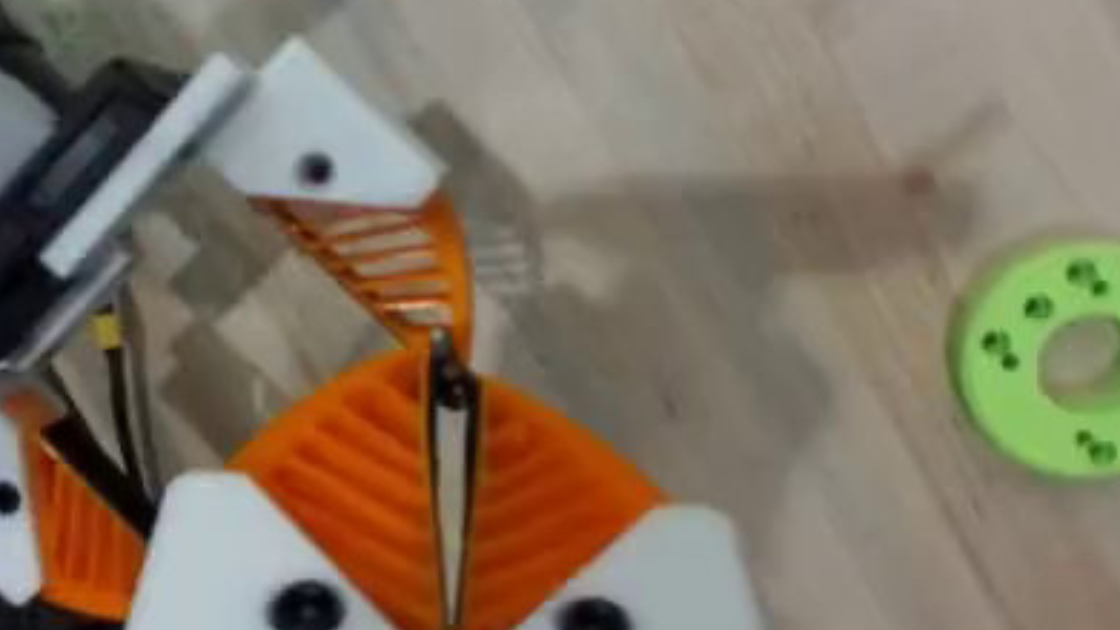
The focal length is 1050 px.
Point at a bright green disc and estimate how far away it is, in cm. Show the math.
Position in the image: (1089, 430)
Endpoints: (1085, 241), (1085, 476)
Size in pixels = 476 - 241 = 235 px
Actual size ≈ 8.8 cm
Distance = focal length · actual size / size in pixels = 1050 · 8.8 / 235 = 39.3 cm
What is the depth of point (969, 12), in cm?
39.4
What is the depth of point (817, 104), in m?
0.409
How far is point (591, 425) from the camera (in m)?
0.446
